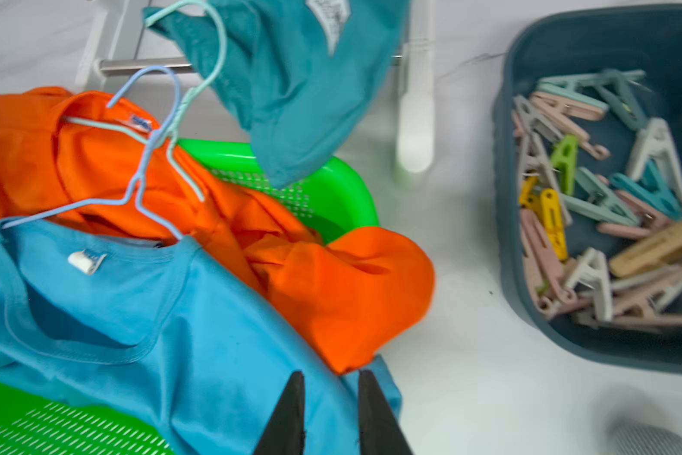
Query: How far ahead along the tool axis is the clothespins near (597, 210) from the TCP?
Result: 16.0 cm.
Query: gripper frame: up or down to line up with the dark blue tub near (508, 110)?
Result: Up.
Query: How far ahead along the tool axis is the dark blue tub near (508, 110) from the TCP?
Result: 17.5 cm.
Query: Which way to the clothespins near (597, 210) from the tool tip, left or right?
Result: Right.
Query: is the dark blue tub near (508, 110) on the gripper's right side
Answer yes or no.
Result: Yes.
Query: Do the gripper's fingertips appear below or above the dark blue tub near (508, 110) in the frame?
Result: Below.
